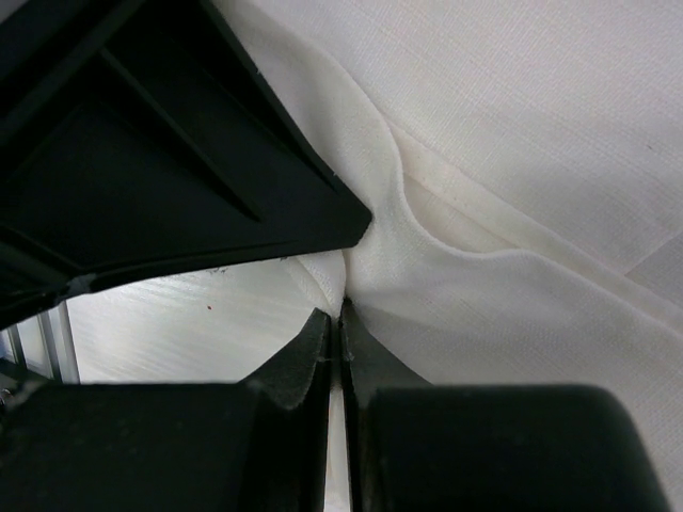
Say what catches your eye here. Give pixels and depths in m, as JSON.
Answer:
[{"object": "napkin", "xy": [512, 139], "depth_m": 0.114}]

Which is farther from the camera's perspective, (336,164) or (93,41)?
(336,164)

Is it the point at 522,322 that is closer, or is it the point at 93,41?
the point at 93,41

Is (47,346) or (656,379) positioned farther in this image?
(47,346)

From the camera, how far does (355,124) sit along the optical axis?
127 millimetres

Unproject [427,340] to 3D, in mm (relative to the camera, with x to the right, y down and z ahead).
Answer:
(30, 29, 143)

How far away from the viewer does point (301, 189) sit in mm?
114

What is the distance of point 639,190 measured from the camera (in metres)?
0.11

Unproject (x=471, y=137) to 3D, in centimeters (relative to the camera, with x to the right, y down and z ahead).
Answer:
(3.7, -3.4, 11.8)

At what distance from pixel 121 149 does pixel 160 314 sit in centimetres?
12.4

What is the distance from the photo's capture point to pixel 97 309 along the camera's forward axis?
8.27 inches

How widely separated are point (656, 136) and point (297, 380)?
104mm

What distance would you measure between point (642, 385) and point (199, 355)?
0.558 feet

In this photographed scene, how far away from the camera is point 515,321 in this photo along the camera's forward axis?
0.421 feet

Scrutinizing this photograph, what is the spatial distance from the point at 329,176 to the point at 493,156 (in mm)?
47

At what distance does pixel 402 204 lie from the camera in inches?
4.94

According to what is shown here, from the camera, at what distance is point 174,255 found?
0.303ft

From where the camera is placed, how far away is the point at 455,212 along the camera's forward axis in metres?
0.12
